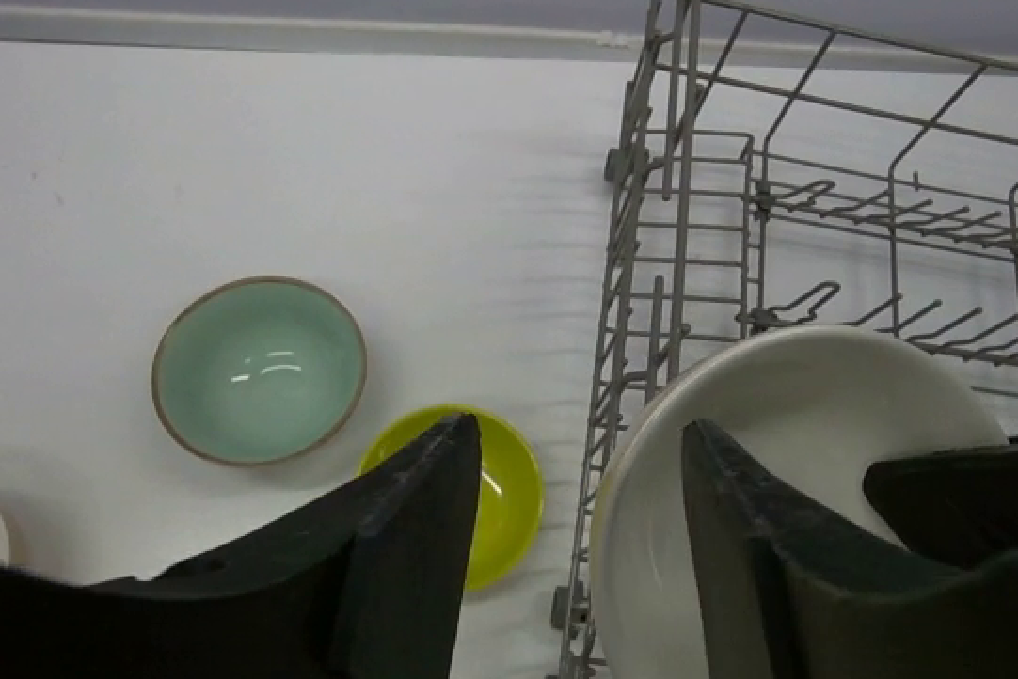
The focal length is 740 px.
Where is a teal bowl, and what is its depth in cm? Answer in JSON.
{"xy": [260, 367], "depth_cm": 47.3}
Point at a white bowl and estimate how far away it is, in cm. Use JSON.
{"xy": [821, 401], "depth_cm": 20.2}
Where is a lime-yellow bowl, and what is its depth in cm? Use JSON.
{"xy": [509, 510], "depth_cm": 47.4}
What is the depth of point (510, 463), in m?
0.473
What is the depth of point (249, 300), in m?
0.457
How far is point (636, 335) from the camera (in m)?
0.526
